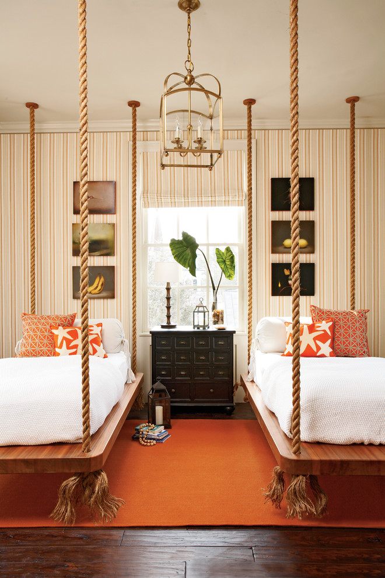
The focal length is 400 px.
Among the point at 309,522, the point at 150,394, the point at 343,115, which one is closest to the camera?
the point at 309,522

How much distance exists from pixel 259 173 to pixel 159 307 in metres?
1.85

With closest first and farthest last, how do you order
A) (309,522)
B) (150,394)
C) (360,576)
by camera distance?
(360,576) < (309,522) < (150,394)

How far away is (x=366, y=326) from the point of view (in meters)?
3.71

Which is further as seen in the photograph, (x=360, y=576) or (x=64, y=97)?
(x=64, y=97)

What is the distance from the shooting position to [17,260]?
175 inches

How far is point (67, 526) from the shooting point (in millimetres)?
2105

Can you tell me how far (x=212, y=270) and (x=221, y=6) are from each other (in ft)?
8.16

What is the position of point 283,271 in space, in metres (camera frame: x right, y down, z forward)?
(0.99, -0.19, 4.38)

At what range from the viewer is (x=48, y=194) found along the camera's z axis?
4453 mm

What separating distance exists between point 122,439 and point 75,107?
3.22 metres

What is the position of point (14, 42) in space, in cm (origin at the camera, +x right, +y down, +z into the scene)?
(-131, -182, 299)

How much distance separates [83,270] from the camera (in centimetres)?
209

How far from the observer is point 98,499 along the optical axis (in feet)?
6.95

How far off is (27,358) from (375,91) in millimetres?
3910

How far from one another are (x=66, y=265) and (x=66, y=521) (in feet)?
9.38

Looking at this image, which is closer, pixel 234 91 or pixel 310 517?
pixel 310 517

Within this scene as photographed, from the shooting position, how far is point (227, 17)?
2729mm

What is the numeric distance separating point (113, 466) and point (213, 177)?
304cm

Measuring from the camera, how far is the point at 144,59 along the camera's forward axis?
3.25 m

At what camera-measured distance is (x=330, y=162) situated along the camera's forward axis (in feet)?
14.4

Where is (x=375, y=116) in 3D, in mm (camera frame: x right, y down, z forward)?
(1944, -1832, 4305)

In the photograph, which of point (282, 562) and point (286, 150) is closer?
point (282, 562)
